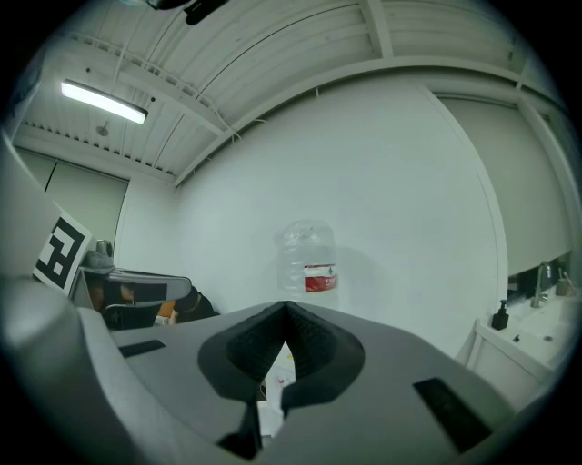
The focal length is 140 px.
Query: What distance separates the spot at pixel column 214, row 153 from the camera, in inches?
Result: 70.5 in, roughly.
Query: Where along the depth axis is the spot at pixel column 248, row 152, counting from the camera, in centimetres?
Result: Close to 131.4 cm.
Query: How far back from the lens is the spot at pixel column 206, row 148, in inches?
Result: Approximately 62.8 in.
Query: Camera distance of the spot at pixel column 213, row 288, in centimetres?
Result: Its depth is about 124.5 cm.
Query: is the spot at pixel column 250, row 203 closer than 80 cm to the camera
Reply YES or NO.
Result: NO
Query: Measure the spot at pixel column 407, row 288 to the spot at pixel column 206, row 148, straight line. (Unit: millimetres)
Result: That's roughly 2518 mm.
